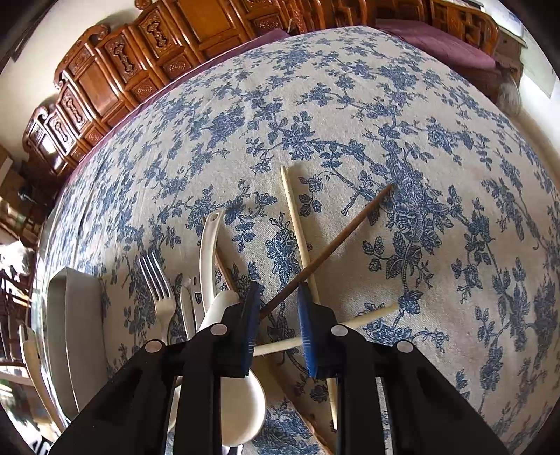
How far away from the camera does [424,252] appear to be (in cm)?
11.6

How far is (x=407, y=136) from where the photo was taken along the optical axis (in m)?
0.150

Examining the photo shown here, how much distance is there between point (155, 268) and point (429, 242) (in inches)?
8.79

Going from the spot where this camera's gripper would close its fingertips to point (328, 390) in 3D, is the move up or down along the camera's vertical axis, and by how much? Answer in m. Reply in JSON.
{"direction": "down", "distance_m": 0.055}

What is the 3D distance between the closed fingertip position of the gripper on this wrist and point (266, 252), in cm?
3.4

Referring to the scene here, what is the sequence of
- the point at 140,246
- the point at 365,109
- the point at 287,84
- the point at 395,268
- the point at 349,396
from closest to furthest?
1. the point at 349,396
2. the point at 395,268
3. the point at 365,109
4. the point at 140,246
5. the point at 287,84

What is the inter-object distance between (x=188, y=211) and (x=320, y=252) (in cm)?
12.6

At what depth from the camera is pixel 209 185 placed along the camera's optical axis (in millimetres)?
193

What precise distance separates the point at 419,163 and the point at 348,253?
9.7cm

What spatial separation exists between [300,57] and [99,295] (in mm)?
450

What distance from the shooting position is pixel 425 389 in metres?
0.045

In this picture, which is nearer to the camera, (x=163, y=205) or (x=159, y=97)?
(x=163, y=205)

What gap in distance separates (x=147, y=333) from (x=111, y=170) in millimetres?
339

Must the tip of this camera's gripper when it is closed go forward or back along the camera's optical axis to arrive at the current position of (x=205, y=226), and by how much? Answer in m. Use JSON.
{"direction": "forward", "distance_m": 0.043}

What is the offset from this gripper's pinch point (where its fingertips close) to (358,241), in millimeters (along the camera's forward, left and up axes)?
(3, -51, 33)

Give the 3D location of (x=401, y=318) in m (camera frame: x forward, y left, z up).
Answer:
(0.107, -0.073, -0.049)

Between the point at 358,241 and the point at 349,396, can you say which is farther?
the point at 358,241

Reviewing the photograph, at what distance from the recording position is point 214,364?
6.1cm

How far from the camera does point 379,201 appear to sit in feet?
0.452

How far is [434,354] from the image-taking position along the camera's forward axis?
0.296 feet

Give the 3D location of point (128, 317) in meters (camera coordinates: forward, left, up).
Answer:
(0.168, 0.152, -0.083)

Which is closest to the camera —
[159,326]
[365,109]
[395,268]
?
[395,268]

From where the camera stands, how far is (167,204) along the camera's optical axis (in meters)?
0.204

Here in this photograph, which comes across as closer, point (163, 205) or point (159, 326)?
point (159, 326)

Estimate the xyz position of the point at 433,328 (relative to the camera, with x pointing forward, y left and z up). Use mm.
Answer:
(97, -94, -56)

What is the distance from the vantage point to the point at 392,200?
0.135m
